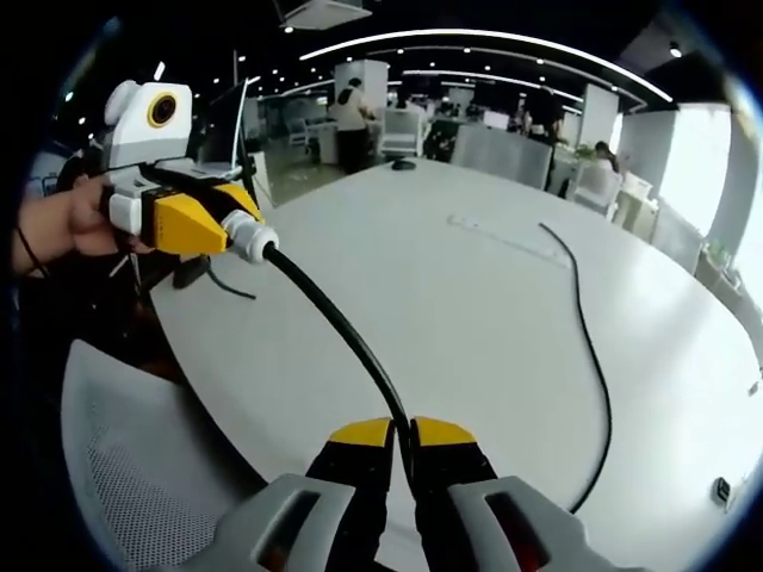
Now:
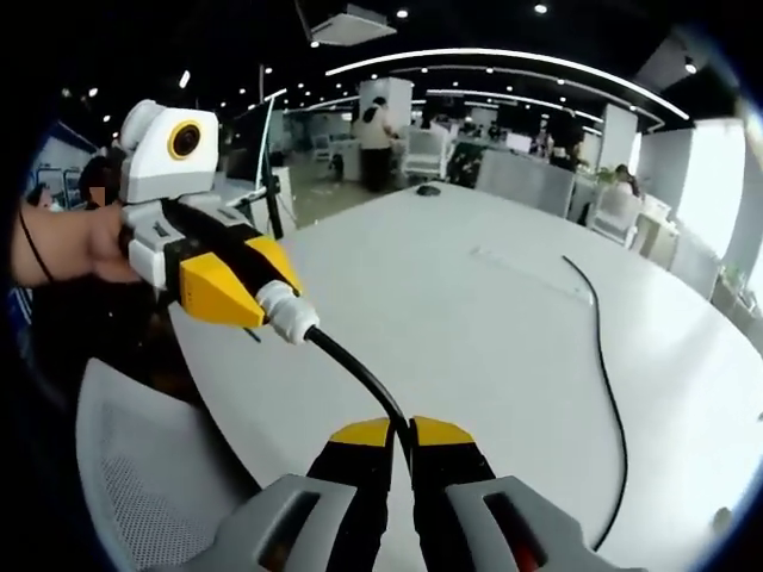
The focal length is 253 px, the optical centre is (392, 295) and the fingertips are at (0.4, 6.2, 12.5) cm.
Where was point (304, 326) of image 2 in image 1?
[262, 241]
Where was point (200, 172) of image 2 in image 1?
[176, 139]
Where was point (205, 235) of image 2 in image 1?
[178, 184]
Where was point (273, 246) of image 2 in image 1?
[239, 190]
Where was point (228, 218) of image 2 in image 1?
[199, 174]
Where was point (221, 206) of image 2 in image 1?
[194, 167]
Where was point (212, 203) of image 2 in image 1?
[186, 165]
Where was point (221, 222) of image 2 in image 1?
[193, 176]
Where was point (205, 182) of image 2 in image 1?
[180, 149]
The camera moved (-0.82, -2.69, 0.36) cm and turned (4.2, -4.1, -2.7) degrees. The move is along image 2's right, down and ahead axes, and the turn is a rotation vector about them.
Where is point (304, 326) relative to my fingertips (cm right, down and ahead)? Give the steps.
In image 1: (262, 241)
Lens distortion: too large to triangulate
Estimated depth ≈ 10.7 cm
Right of the camera ≈ -3.9 cm
Down from the camera ≈ 1.4 cm
From the fingertips = (right, down, depth) − fingertips = (-3.9, 1.4, 10.7) − (0.4, 6.2, 12.5) = (-4.3, -4.8, -1.8) cm
Between the fingers? no
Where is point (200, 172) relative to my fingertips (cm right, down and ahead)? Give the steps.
In image 1: (176, 139)
Lens distortion: too large to triangulate
Estimated depth ≈ 13.2 cm
Right of the camera ≈ -14.5 cm
Down from the camera ≈ -9.3 cm
From the fingertips = (right, down, depth) − fingertips = (-14.5, -9.3, 13.2) − (0.4, 6.2, 12.5) = (-14.9, -15.5, 0.7) cm
Between the fingers? no
